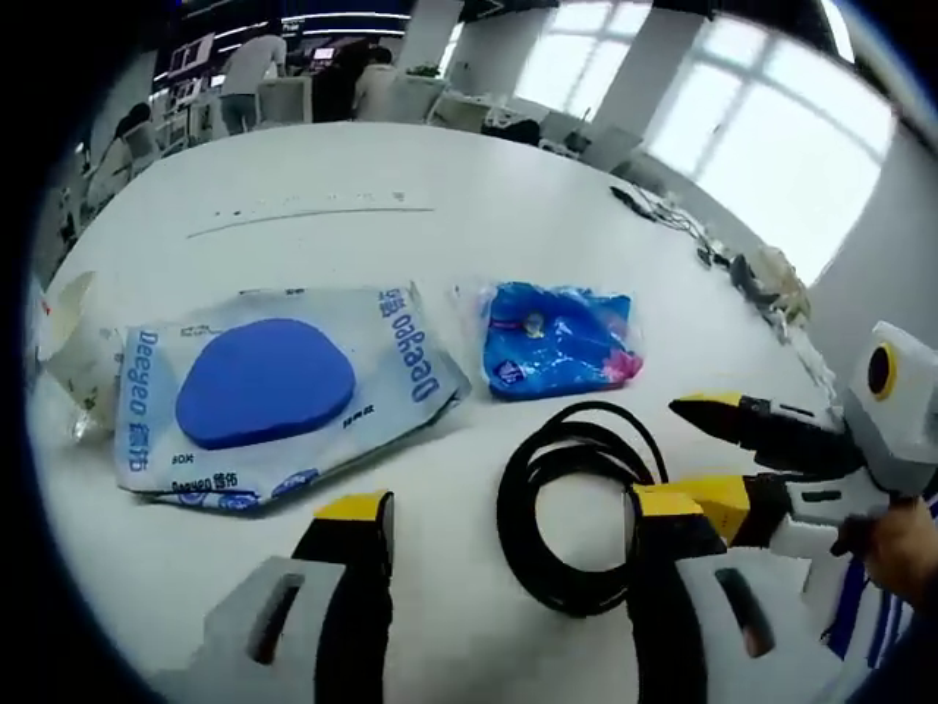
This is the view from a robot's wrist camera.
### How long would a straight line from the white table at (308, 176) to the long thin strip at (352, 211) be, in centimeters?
14.2 centimeters.

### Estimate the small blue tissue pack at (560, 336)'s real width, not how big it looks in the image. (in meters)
0.077 meters.

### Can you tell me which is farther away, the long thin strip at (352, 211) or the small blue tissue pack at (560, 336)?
The long thin strip.

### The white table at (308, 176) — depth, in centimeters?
30.2 centimeters.

